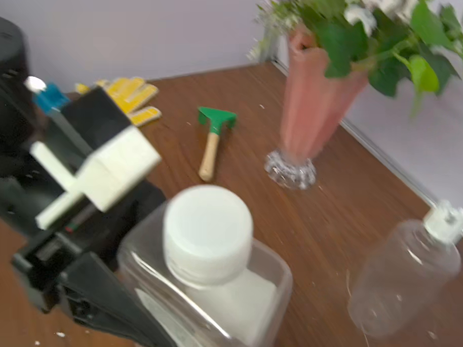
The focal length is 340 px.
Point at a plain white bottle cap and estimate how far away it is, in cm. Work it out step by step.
Position in the image: (208, 222)
Edges: (163, 236), (252, 236)
Size in pixels = 252 - 163 = 89 px
Actual size: about 3.7 cm
Depth = focal length * actual size / size in pixels = 340 * 3.7 / 89 = 14.1 cm
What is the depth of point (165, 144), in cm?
62.4
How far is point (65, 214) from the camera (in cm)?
20.5
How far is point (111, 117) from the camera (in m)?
0.173
